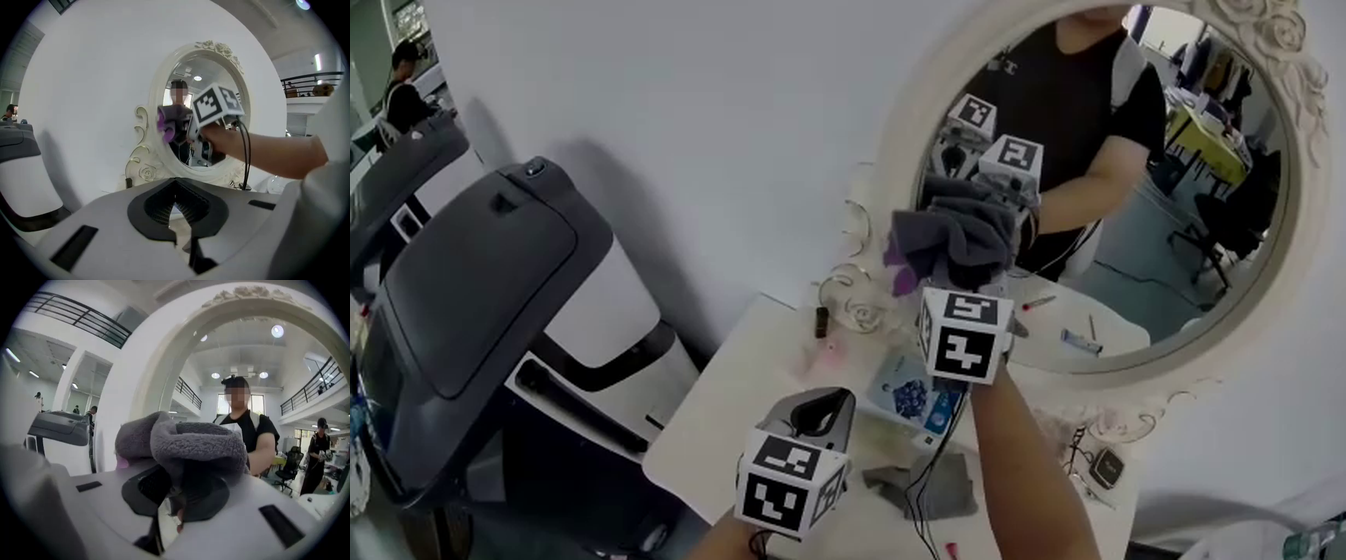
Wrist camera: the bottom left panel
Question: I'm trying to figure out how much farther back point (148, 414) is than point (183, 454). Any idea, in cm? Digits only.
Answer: 6.1

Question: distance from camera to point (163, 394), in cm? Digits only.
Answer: 15.1

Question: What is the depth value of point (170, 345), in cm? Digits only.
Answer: 13.2

